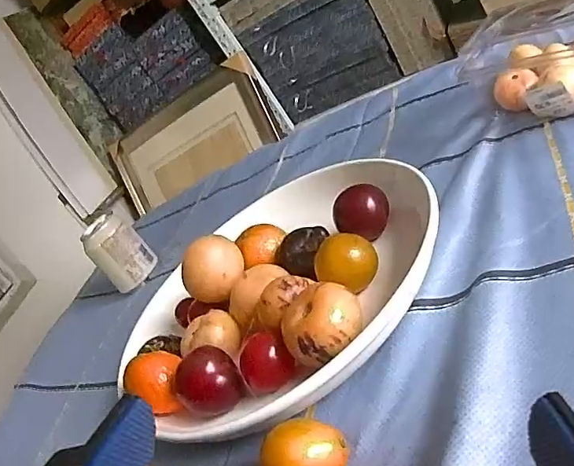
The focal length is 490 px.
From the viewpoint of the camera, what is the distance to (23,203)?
1.43 meters

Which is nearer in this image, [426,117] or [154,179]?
[426,117]

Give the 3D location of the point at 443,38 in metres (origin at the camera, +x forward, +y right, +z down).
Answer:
(1.210, 0.416, -0.543)

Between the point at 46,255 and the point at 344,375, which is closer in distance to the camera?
the point at 344,375

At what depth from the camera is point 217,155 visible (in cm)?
148.7

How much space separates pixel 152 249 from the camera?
2.117 feet

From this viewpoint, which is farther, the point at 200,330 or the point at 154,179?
the point at 154,179

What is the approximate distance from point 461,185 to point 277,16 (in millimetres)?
1151

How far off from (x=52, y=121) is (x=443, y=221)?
1614 mm

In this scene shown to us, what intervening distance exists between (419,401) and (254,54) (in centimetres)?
134.1

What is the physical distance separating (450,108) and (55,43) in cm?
166.3

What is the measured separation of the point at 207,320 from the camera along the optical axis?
0.30 meters

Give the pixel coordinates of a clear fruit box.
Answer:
[572,53]

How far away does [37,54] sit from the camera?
1528 mm

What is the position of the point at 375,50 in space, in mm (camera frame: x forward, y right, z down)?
(1282, 238, -518)

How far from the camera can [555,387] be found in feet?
0.56

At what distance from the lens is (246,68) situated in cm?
133.0

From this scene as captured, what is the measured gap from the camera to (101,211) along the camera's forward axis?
64.73 inches
